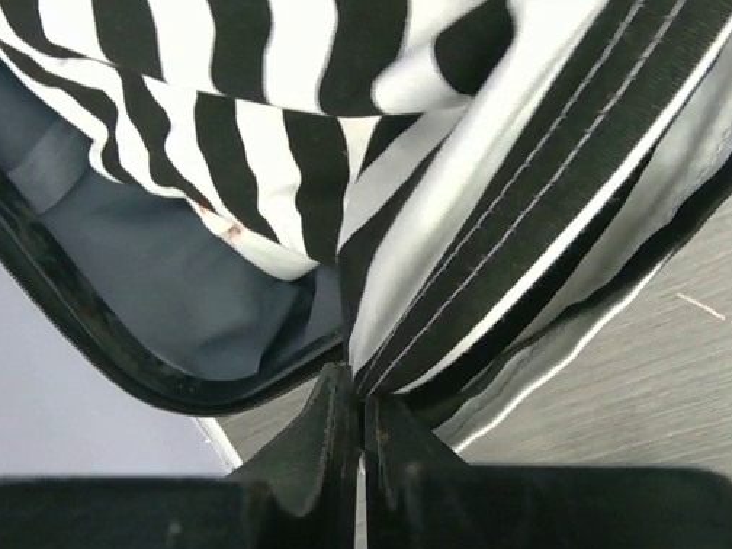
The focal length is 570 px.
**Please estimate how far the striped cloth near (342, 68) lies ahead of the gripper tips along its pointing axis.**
8.0 centimetres ahead.

